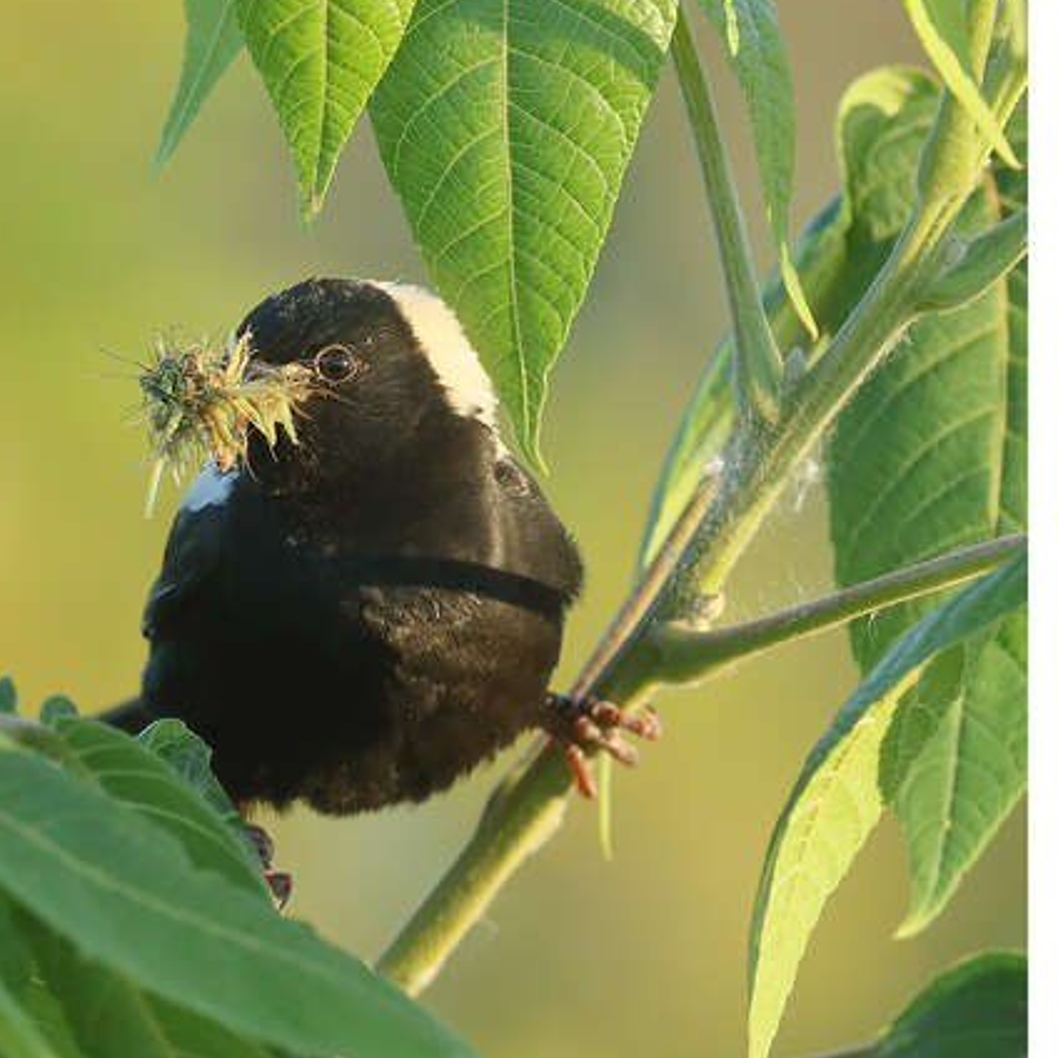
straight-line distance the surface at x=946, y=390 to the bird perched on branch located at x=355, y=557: 13.3 centimeters
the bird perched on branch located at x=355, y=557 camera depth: 56.2 centimeters
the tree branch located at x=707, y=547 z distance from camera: 43.2 centimeters
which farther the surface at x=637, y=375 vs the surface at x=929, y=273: the surface at x=637, y=375
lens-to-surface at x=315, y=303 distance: 56.1 centimeters
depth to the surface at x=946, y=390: 45.1 centimeters
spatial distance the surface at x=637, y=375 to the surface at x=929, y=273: 28.3 centimeters
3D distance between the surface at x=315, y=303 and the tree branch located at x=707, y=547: 14.4 centimeters
